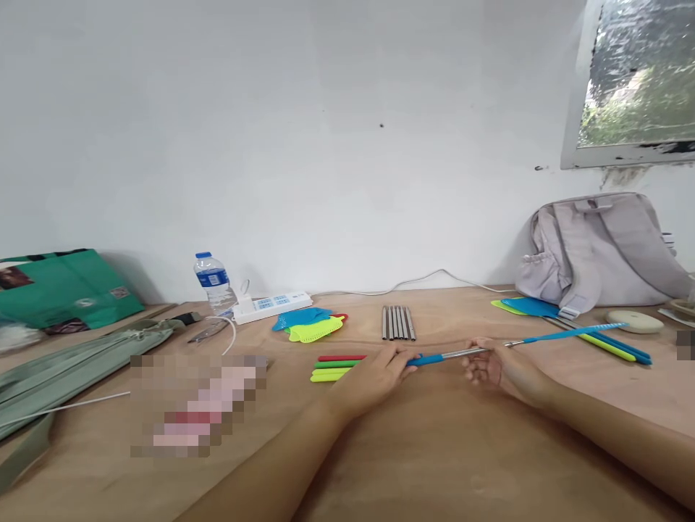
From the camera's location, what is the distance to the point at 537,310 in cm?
48.0

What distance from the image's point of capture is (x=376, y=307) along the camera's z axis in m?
0.616

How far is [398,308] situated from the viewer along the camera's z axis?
0.592m

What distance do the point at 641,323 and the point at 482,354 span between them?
369mm

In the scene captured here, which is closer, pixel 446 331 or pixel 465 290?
pixel 446 331

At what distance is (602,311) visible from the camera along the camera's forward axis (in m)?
0.431

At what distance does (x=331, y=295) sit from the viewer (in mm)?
756

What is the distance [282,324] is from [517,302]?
0.596 metres

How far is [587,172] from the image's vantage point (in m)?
0.545

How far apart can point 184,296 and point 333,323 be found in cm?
61.8

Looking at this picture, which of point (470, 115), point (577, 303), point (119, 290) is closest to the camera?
point (577, 303)

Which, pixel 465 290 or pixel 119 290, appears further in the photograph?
pixel 119 290

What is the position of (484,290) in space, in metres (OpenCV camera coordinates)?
(0.417, 0.119, 0.647)

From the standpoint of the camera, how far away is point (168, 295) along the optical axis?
873mm

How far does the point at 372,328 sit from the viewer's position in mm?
508

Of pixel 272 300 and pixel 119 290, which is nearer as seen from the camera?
pixel 272 300

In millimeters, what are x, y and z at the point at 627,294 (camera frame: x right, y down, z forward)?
(656, 103, 449)

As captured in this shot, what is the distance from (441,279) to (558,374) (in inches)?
16.25

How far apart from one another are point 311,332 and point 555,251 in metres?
0.636

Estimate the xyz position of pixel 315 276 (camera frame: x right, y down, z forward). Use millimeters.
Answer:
(-97, 69, 768)

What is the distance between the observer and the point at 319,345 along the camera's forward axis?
478 mm

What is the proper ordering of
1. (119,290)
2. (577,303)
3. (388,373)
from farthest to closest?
(119,290) → (577,303) → (388,373)

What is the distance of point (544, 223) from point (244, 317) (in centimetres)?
86.0
